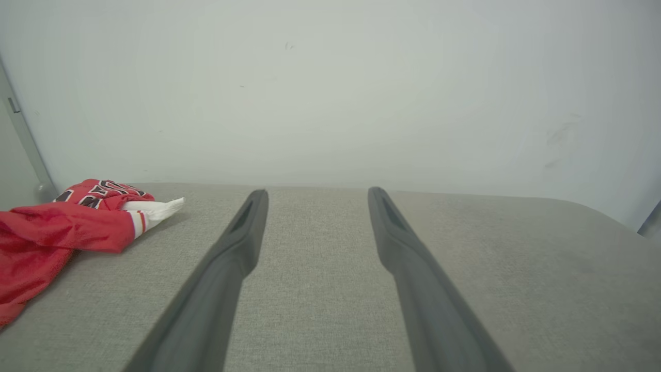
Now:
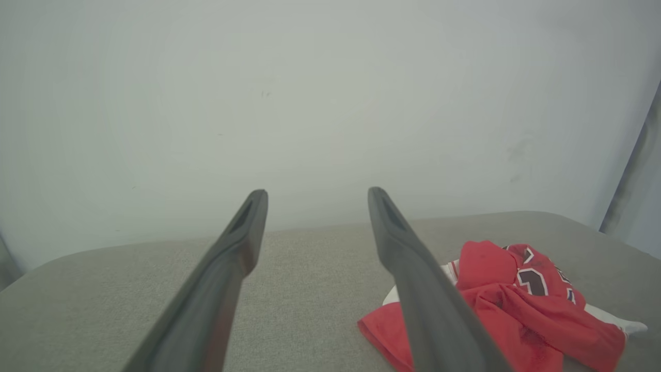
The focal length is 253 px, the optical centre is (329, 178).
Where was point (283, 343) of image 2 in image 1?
[271, 282]
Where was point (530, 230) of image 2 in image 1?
[554, 216]
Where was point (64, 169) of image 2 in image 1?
[99, 109]
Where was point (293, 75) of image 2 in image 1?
[318, 28]
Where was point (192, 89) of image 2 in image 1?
[217, 37]
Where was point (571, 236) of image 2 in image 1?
[599, 229]
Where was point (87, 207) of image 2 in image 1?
[119, 147]
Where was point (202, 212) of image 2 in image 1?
[222, 162]
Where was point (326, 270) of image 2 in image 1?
[326, 226]
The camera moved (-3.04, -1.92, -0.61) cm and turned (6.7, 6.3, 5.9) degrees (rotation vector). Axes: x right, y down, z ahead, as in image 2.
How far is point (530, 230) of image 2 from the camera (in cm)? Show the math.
Match in image 1: (554, 216)
Lens distortion: too large to triangulate
Estimated depth ≈ 50.7 cm
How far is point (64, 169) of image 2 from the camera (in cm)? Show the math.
Match in image 1: (99, 109)
Lens distortion: too large to triangulate
Estimated depth ≈ 53.0 cm
